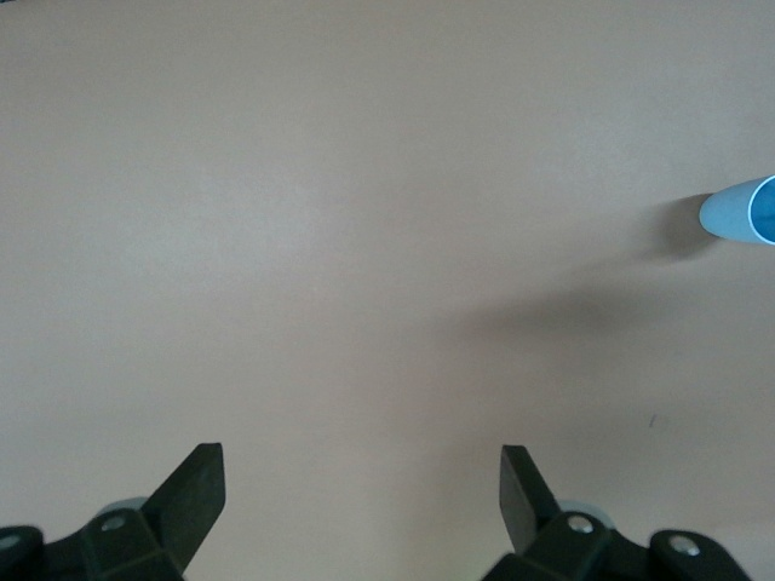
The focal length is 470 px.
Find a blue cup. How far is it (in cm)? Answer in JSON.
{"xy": [742, 214], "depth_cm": 50.7}
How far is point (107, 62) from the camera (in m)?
0.59
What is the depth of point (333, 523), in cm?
66.4
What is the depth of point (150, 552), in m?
0.10
